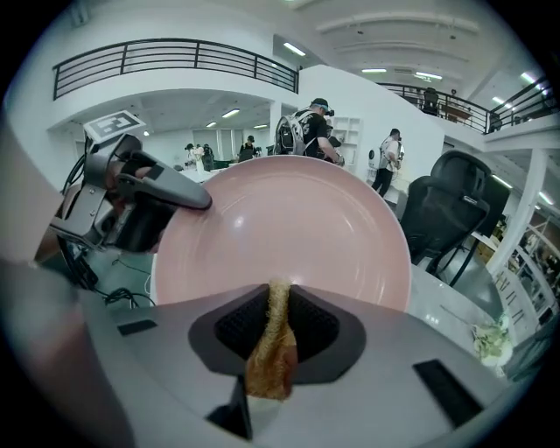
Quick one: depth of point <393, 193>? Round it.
About 237 cm from the camera.
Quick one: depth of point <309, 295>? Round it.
About 9 cm from the camera.
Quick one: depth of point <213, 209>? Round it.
About 15 cm from the camera.
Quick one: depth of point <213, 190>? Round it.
About 15 cm from the camera.
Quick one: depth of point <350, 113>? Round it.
About 236 cm from the camera.
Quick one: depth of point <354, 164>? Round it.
About 282 cm from the camera.
